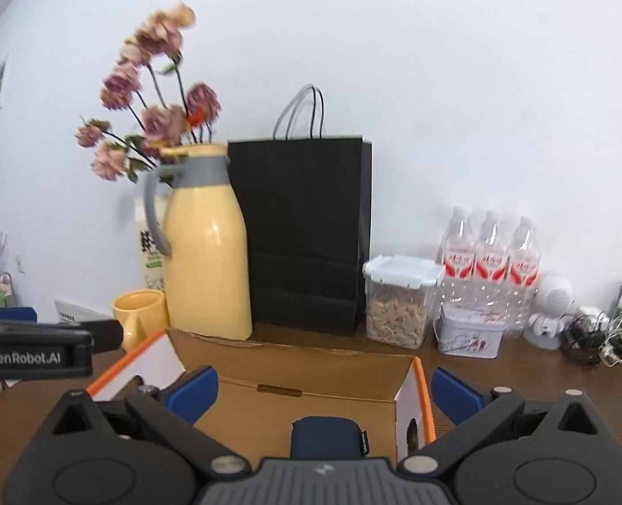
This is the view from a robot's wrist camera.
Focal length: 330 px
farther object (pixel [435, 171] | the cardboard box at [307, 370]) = Pixel [435, 171]
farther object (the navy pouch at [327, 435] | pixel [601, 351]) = Pixel [601, 351]
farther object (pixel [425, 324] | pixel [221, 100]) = Pixel [221, 100]
